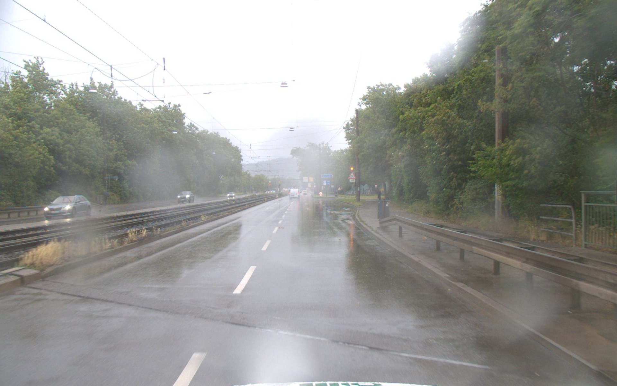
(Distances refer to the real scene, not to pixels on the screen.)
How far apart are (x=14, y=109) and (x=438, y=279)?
5419 cm

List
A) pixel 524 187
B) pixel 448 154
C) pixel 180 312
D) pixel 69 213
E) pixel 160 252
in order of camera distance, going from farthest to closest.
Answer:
pixel 69 213 → pixel 448 154 → pixel 524 187 → pixel 160 252 → pixel 180 312

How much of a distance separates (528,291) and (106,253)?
9044 millimetres

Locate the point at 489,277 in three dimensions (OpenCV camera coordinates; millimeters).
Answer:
(3000, 1418, 8863)

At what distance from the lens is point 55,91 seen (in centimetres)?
7052

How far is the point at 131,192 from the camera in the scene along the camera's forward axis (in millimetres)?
78915

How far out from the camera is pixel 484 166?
1762 centimetres

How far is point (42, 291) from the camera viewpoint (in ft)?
31.9

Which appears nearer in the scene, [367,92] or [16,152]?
[16,152]

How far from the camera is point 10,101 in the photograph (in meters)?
52.2

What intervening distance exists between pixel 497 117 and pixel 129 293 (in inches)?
592

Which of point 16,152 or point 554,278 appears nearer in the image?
point 554,278

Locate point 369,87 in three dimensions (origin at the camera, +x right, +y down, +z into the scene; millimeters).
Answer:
(7054, -12367, 65525)

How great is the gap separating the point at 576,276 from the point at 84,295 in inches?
261

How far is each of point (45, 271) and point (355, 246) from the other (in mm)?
60977

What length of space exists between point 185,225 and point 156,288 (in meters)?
13.2

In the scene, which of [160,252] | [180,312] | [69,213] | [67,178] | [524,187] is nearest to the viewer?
[180,312]

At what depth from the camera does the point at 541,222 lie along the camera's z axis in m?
15.1

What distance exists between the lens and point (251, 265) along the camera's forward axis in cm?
1086

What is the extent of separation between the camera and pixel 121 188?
7406 centimetres

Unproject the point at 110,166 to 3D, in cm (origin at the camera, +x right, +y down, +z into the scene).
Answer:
(-2797, -312, 7154)

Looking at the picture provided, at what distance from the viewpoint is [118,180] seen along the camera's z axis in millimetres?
73962
